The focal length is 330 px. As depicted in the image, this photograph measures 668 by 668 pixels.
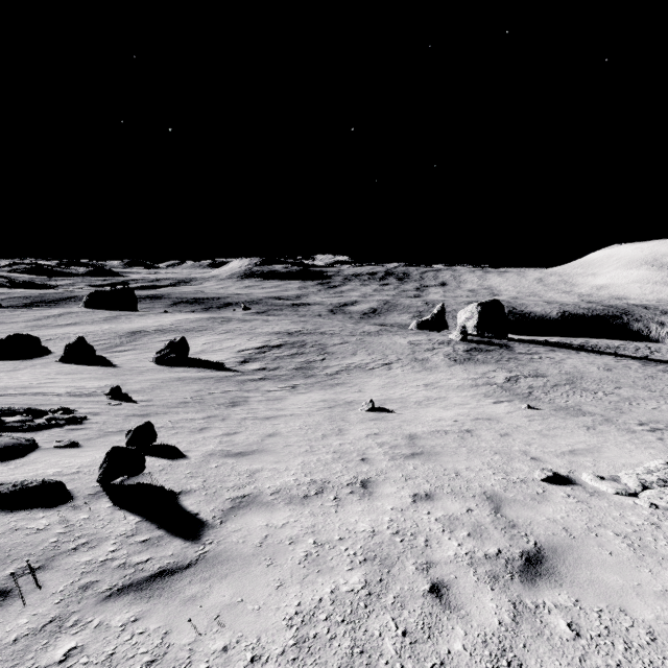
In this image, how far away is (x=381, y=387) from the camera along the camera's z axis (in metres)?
19.8

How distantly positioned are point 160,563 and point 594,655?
412 centimetres

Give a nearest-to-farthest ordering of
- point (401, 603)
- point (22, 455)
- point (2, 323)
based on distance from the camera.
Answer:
point (401, 603) < point (22, 455) < point (2, 323)

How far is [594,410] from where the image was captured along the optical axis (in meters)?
13.8

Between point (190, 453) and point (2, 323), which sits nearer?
point (190, 453)

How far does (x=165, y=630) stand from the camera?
2.79m

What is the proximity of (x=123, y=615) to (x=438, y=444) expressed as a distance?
786 centimetres

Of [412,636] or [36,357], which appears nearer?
[412,636]

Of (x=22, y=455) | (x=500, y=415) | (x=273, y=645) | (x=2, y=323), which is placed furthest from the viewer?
(x=2, y=323)

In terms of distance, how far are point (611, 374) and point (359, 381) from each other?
1851cm

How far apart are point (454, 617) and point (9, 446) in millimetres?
8441

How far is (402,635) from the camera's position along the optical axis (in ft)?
9.22

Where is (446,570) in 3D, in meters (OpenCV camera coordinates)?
(1.24, 2.61, 3.69)

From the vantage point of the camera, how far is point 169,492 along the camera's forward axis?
5422 mm

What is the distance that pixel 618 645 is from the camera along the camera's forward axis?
109 inches

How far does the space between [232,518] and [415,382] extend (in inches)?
701

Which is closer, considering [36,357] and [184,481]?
[184,481]

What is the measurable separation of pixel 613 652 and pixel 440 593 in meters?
1.34

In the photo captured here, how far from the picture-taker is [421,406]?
50.0 feet

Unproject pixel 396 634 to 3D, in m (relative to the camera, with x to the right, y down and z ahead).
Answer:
(0.52, 2.53, 2.82)

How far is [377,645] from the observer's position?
2.70 meters

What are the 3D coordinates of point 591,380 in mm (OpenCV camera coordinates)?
(16742, 3022, 21734)

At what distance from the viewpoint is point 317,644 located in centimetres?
270
